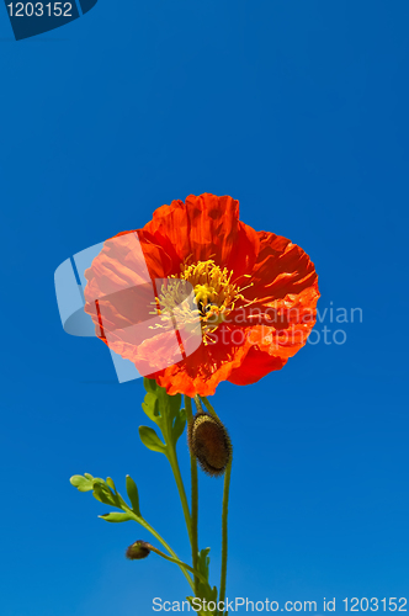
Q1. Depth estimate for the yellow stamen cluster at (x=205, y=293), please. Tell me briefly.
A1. About 0.232 m from the camera.

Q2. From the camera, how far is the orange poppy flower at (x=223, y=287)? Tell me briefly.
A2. 0.236 m from the camera.

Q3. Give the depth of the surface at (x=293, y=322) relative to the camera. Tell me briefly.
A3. Roughly 0.225 m from the viewpoint.

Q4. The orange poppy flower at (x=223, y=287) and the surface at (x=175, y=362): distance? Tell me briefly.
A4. 0.037 m or so.

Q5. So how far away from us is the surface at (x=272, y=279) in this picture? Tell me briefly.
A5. The camera is 0.240 m from the surface at (x=272, y=279).

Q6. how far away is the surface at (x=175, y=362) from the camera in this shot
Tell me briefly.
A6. I'd estimate 0.213 m.

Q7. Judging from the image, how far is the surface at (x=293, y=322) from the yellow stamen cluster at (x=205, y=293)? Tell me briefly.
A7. About 0.032 m.

